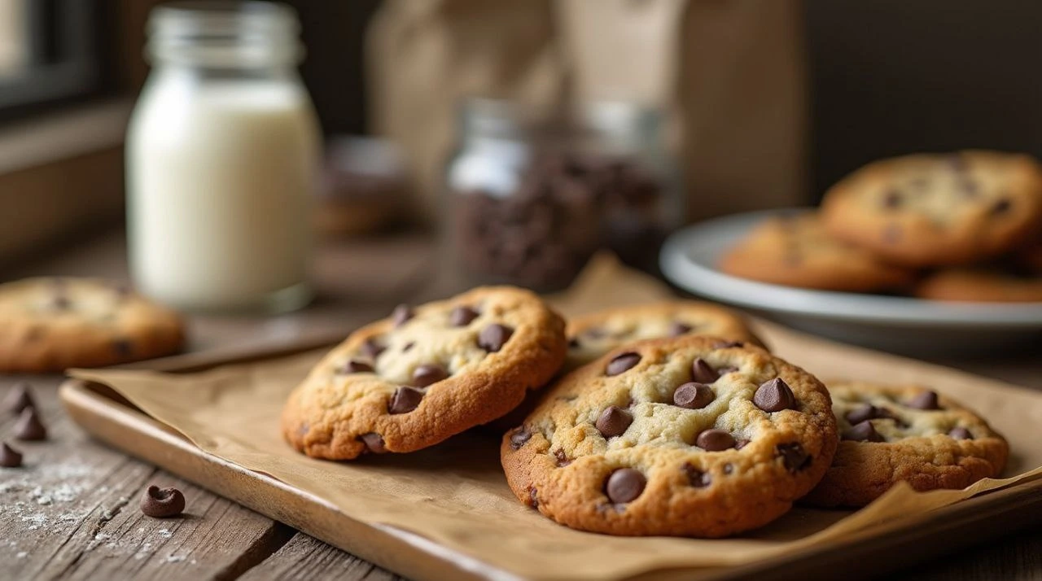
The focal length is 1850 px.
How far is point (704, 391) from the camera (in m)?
0.449
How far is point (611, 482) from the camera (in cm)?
42.6
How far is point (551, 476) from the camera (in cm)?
43.6
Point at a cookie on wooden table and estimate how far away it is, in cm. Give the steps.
Position in the image: (672, 442)
Edge pixels: (503, 460), (834, 423)
Size in the image = √((834 - 503)² + (460 - 423)²) = 333 px
Physical size ≈ 7.9 cm
Depth = focal length · physical size / size in the image = 1850 · 7.9 / 333 = 43.9 cm
